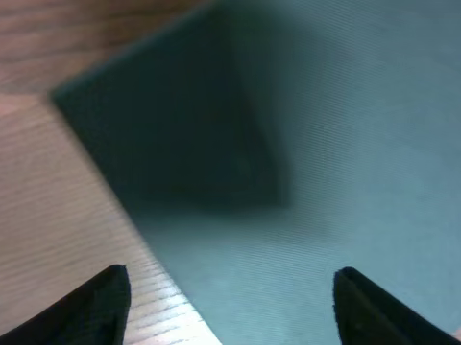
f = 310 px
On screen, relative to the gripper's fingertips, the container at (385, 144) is higher.
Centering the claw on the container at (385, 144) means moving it 62 mm right and 27 mm up.
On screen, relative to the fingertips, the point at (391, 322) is lower.
